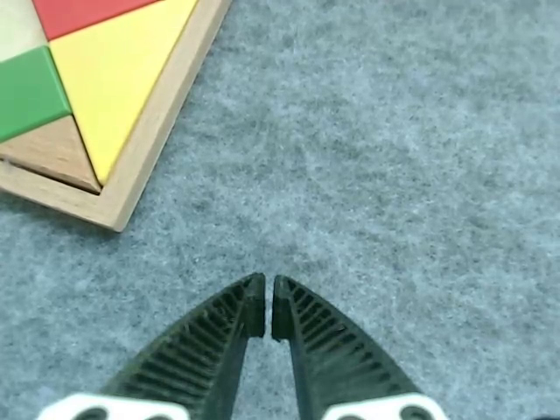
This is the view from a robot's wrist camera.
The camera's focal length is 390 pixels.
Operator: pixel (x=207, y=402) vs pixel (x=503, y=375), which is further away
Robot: pixel (x=503, y=375)
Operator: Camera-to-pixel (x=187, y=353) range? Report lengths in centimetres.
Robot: 9.0
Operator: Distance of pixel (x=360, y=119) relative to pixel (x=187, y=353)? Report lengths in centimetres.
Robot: 11.2
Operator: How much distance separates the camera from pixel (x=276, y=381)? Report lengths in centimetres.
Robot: 13.2
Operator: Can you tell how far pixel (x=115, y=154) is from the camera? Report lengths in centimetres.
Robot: 14.7
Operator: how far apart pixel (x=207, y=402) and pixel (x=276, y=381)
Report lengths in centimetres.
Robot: 5.9
